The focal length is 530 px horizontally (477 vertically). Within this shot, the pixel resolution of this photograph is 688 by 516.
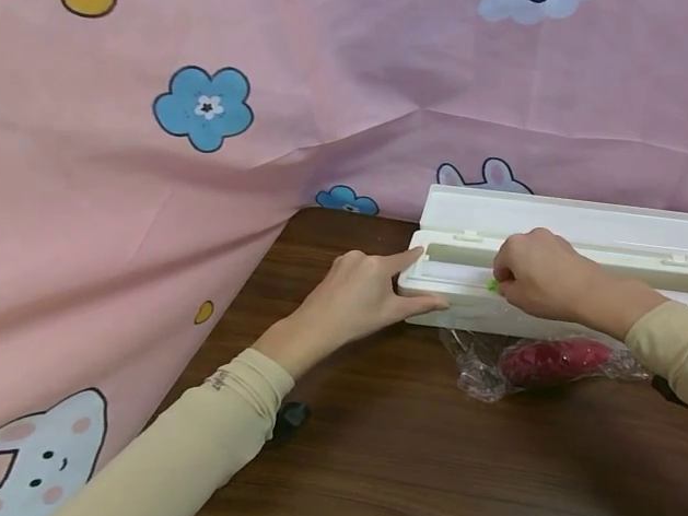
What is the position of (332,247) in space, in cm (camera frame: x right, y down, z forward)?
(-1.2, -1.3, 67.7)

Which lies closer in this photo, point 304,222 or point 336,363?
point 336,363

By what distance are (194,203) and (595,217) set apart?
0.409 m

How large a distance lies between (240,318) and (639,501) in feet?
1.470

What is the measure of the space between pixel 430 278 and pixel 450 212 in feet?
0.318

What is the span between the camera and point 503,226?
55.5 centimetres

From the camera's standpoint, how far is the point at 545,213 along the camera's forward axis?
560 mm

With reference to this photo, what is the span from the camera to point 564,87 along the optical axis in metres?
0.503

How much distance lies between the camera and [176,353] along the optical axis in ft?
1.844

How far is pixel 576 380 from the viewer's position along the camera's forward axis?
1.568ft

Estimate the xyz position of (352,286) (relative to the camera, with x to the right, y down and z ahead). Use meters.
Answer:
(0.008, 0.028, 0.469)

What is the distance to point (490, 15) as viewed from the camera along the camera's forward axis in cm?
48.7

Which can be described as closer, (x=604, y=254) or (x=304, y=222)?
(x=604, y=254)

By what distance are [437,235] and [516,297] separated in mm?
168

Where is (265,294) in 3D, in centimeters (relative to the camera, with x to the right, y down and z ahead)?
(-8.7, 4.7, 63.7)

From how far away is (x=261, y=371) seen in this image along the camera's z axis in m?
0.424

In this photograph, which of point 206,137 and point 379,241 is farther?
point 379,241

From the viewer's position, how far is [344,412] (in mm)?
495

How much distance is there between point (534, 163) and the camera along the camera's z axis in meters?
0.584

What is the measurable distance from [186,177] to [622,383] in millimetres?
459

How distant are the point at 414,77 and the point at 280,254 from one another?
0.903 ft
